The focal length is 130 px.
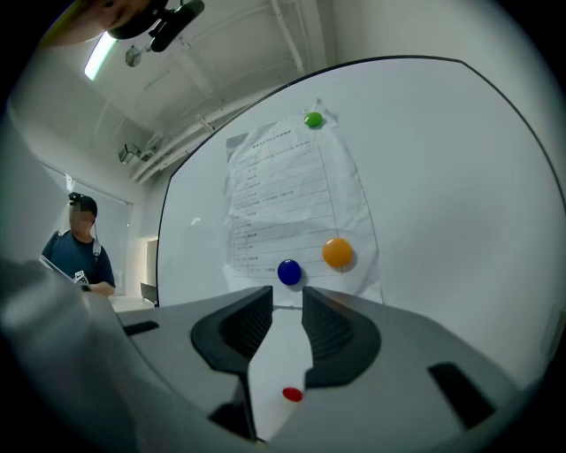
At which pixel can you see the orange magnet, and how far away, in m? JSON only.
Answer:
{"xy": [337, 251], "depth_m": 0.127}

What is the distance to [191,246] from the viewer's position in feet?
0.883

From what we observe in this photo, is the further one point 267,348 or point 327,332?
point 267,348

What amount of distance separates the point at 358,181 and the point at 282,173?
0.336ft

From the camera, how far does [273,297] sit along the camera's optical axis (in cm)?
15.3

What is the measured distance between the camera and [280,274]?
147 mm

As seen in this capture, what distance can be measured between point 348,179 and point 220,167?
0.266 m

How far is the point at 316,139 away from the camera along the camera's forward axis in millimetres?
173

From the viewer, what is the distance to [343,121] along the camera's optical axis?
15.9cm

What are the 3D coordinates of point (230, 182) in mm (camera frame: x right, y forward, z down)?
(-101, 227, -76)

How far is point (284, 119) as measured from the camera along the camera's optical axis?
21.3 centimetres

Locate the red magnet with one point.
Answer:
(293, 393)

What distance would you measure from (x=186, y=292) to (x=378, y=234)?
15.35 inches

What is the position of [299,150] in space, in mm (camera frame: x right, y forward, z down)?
(19, 181, -108)

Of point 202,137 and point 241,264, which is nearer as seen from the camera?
point 241,264

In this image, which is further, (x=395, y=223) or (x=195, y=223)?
(x=195, y=223)

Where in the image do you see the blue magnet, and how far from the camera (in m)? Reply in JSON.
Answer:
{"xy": [289, 272], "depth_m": 0.144}

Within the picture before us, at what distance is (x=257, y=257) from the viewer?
17.4 centimetres

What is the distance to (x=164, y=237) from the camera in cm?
37.7

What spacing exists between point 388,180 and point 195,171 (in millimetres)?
459
